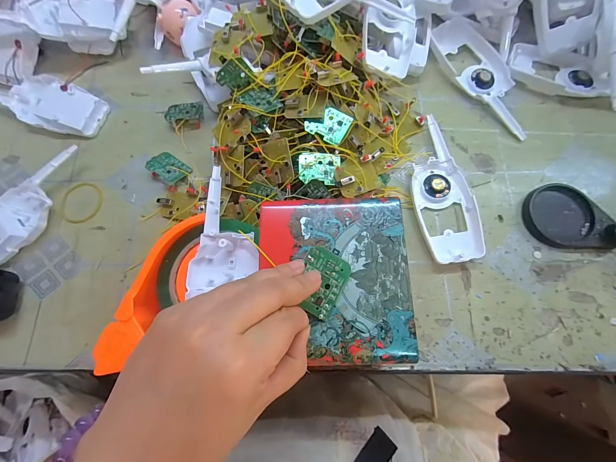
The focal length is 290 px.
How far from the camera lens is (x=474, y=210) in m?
0.296

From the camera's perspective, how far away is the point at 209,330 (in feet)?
0.416

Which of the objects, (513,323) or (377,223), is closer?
(377,223)

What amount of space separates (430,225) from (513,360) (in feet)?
0.473

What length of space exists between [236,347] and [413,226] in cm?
23.8

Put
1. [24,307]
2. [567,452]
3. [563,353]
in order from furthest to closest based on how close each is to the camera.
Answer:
1. [567,452]
2. [24,307]
3. [563,353]

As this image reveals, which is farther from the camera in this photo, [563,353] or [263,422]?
[263,422]

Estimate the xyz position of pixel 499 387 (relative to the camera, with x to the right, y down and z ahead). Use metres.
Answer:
(0.272, 0.221, 0.408)

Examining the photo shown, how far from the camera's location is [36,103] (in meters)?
0.350

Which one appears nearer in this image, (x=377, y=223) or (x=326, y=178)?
(x=377, y=223)

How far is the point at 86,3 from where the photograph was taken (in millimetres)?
346

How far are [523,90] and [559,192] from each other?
0.443 ft

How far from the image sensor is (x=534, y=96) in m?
0.346

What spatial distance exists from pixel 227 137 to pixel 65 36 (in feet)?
0.814

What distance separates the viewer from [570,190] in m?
0.303

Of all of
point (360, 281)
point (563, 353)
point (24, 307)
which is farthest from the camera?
point (24, 307)

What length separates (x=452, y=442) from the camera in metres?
0.342

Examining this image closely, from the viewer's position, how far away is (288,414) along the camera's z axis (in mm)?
336

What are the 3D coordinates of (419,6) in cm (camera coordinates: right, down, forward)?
(12.8, -25.9, 33.2)

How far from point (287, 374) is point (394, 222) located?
0.411 ft

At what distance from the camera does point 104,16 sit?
1.167 ft

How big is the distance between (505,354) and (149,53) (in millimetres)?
539

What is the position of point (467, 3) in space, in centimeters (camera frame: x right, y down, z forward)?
(19.3, -27.5, 34.9)
